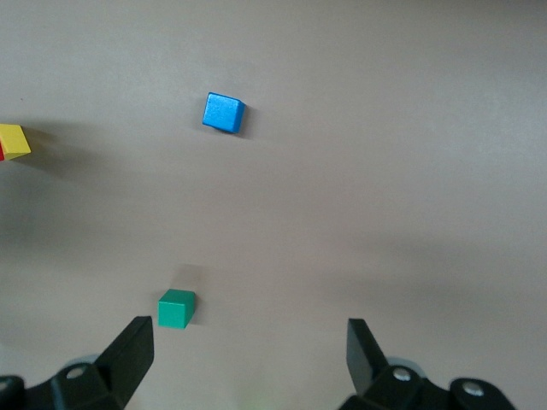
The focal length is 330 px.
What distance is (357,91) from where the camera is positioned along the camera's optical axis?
1.738 feet

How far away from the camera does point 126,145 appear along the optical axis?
57.1 centimetres

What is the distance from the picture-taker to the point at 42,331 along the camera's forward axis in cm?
65.4

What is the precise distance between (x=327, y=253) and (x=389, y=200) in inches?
5.48

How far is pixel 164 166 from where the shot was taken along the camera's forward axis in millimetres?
574

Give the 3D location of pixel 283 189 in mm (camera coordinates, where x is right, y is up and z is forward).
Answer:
(13, 29, 568)

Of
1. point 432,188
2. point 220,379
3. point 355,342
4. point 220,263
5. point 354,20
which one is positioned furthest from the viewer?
point 220,379

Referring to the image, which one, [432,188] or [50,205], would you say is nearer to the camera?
[432,188]

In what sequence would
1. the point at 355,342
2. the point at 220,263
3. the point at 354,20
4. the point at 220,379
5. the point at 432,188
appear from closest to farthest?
the point at 355,342 < the point at 354,20 < the point at 432,188 < the point at 220,263 < the point at 220,379

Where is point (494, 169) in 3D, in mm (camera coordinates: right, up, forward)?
(359, 60, 538)

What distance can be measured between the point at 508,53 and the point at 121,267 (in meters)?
0.74

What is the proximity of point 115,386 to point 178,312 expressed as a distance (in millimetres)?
481

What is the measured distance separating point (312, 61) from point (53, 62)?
0.43 m

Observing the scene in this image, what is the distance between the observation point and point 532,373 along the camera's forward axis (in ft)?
1.97

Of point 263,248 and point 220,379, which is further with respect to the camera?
point 220,379

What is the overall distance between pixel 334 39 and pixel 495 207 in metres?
0.38

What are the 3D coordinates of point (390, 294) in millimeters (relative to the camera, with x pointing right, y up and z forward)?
(205, -158, 591)

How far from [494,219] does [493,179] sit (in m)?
0.07

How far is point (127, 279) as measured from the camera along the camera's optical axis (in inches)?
24.44

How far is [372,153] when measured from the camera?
0.55 m

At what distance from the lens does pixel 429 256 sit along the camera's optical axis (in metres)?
0.57

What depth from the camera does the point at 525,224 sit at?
0.55m

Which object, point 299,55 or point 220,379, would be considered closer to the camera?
point 299,55
